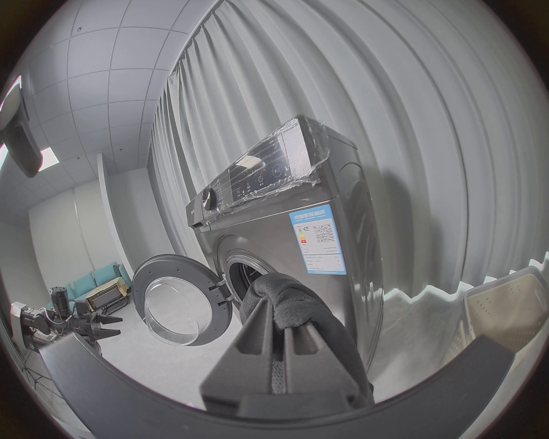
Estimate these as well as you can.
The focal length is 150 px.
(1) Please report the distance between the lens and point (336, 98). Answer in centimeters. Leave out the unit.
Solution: 53.7
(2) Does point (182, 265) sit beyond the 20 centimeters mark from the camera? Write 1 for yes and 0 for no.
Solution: 1
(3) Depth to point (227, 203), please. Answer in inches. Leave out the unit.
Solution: 12.5
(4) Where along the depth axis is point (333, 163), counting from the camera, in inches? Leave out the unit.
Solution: 8.2
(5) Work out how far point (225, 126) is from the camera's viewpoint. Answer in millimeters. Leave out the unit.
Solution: 1008
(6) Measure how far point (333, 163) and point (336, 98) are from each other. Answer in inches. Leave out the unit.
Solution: 23.9
